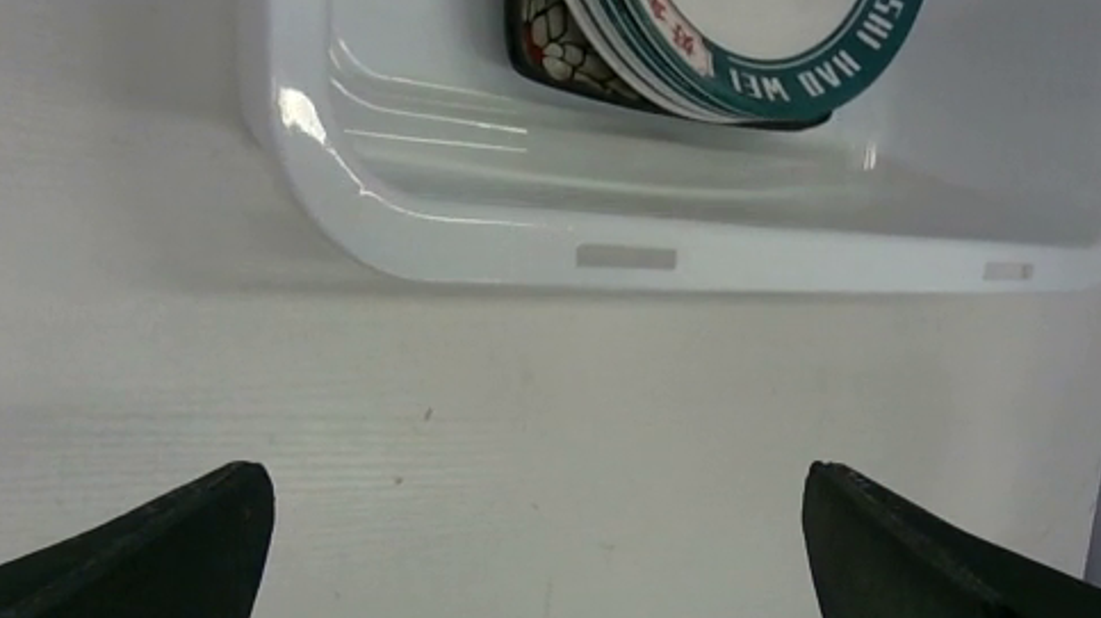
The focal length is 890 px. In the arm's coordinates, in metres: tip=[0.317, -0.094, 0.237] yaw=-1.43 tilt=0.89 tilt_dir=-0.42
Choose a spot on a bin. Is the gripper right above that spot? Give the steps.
Bin: pixel (700, 245)
Spot straight below the gripper: (220, 342)
Error right in the picture ≈ 0.116 m
Error up in the picture ≈ 0.037 m
Picture right, in the arm's axes = (cos(yaw), sin(yaw)) = (cos(-1.43), sin(-1.43)) = (0.140, -0.990)
Picture up, in the arm's axes = (-sin(yaw), cos(yaw)) = (0.990, 0.140)
Move = error right * picture right + error up * picture up = 0.116 * (0.140, -0.990) + 0.037 * (0.990, 0.140) = (0.053, -0.110) m
Target = tip + move = (0.317, -0.094) + (0.053, -0.110) = (0.370, -0.204) m
Length of the move = sqrt(0.053^2 + (-0.110)^2) = 0.122 m
Lined up (within 0.02 m)? 0.122 >= 0.02, so no
